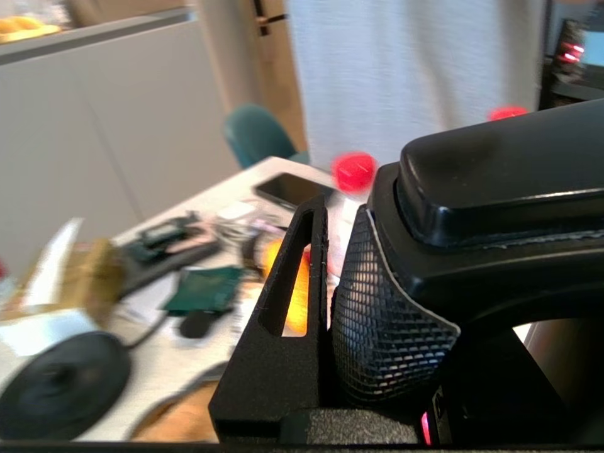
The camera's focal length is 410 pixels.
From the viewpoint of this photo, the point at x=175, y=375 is 17.2 in away.
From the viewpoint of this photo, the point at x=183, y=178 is 76.6 in away.
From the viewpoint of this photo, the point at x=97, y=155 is 66.2 in away.
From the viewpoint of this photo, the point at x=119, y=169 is 68.7 in away.
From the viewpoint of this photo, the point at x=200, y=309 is 19.0 in away.
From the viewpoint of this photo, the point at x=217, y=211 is 29.1 in away.
